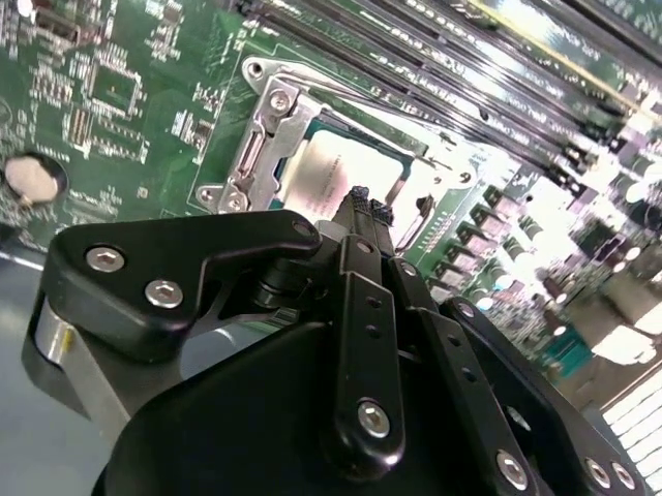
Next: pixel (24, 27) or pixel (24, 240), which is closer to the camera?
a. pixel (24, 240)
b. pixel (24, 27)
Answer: b.
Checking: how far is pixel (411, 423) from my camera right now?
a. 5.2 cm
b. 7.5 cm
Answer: b.
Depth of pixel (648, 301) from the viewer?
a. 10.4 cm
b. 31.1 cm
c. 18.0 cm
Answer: c.
